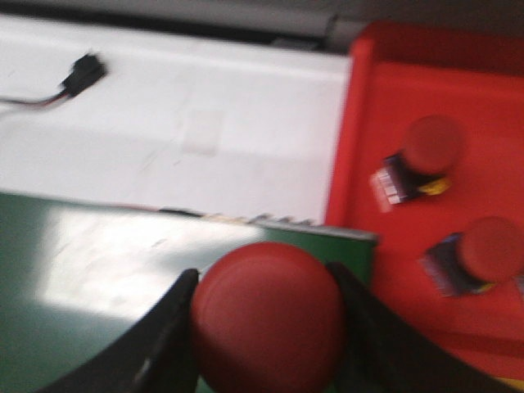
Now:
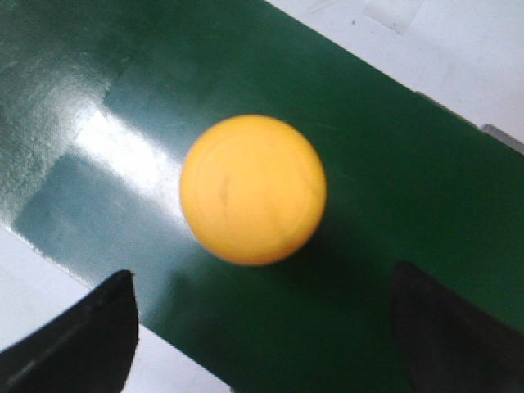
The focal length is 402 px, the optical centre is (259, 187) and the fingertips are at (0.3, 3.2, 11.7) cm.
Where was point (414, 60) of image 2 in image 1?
[230, 170]
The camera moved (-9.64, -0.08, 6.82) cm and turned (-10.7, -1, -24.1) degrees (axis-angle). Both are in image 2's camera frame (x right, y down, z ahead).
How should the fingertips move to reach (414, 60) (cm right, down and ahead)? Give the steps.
Same point in image 1: (230, 170)
Lens distortion: small
With the camera's turn undone = (230, 170) rotated by (10.7, 1, 24.1) degrees = (262, 86)
Parallax in x = 262 - 414 = -152 px
Pixels from centre = 262 - 259 = 3 px
Depth = (focal length * move right - pixels from centre * move ahead) / parallax = (402 * (-9.64) - 3 * 6.82) / (-152) = (-3875.28 - 20.46) / (-152) = -3895.74 / (-152) = 25.6 cm
Right of the camera ~ 9.8 cm
Down from the camera ~ -8.0 cm
Offset = (right, down, depth) - fingertips = (9.8, -8.0, 25.6) - (0.3, 3.2, 11.7) = (9.5, -11.2, 13.9) cm
Between the fingers? no
